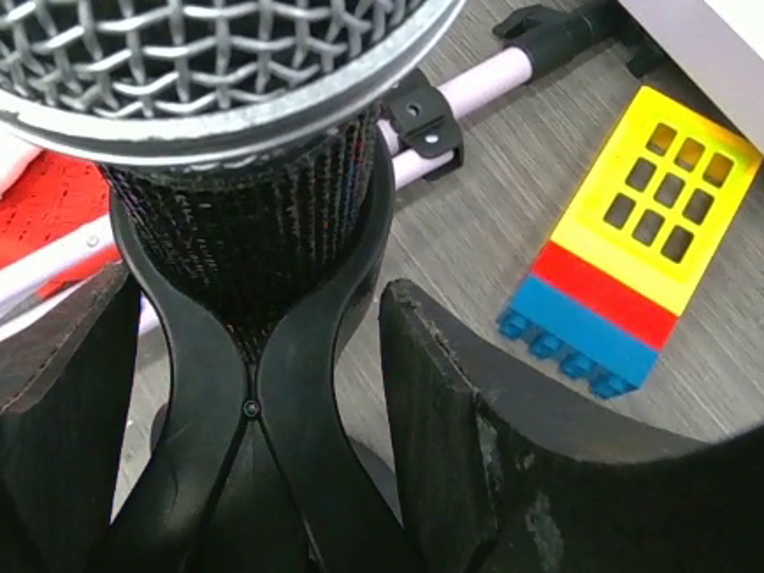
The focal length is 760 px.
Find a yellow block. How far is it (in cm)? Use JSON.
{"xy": [659, 195], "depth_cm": 34.8}
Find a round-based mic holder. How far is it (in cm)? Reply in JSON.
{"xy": [255, 524], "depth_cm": 11.5}
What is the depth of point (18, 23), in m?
0.068
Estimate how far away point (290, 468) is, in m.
0.115
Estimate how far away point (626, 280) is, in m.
0.336
